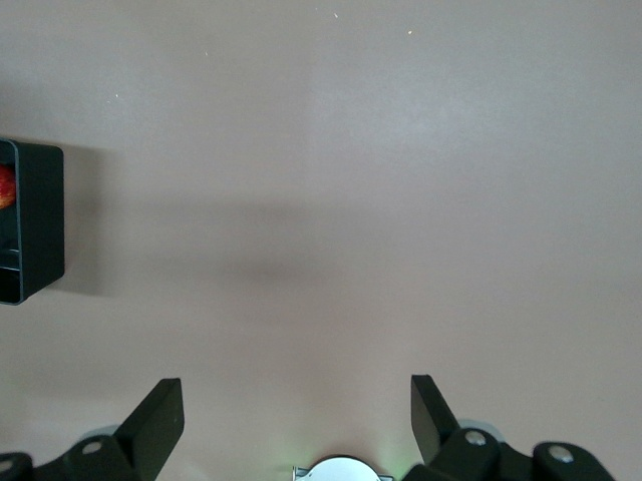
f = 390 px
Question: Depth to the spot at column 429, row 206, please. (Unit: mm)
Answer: Roughly 605 mm.

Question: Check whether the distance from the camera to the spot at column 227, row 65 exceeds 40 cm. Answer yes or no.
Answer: Yes.

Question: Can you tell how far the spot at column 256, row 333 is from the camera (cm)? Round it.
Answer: Roughly 68 cm.

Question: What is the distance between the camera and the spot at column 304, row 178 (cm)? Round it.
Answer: Roughly 61 cm.

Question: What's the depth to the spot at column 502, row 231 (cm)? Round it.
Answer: Roughly 61 cm.

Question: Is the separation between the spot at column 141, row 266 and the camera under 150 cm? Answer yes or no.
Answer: Yes.

